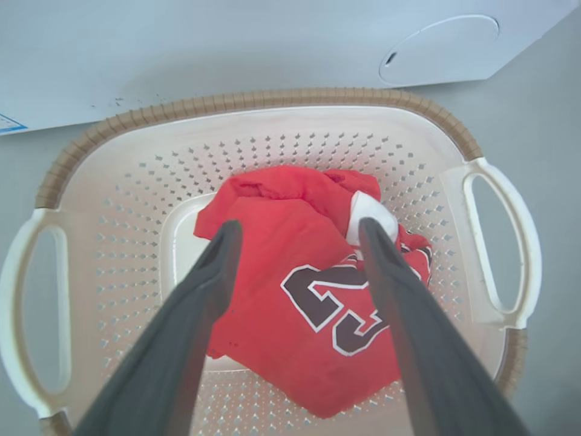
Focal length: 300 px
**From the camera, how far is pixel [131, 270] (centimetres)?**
24.9 centimetres

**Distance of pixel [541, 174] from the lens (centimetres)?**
36.7 centimetres

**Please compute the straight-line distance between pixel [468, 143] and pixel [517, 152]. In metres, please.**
0.222 metres

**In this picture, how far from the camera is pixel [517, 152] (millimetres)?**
370 millimetres

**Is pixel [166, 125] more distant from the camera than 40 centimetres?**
no

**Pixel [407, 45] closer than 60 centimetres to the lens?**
yes

